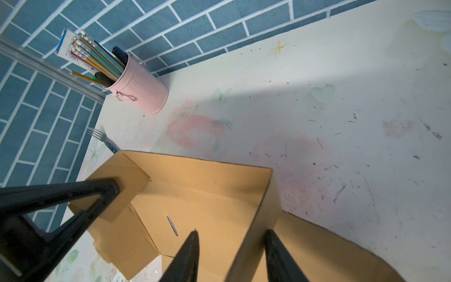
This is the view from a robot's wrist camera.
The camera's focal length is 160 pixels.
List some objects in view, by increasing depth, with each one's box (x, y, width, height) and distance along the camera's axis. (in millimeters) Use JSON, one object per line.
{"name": "pencil", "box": [75, 46, 44, 35], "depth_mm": 282}
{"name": "pencil", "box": [80, 33, 45, 41], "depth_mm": 285}
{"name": "pencil", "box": [75, 38, 46, 40], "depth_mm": 297}
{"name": "pink metal bucket", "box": [106, 55, 62, 60], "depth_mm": 370}
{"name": "metal fork", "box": [87, 128, 32, 25], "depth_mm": 540}

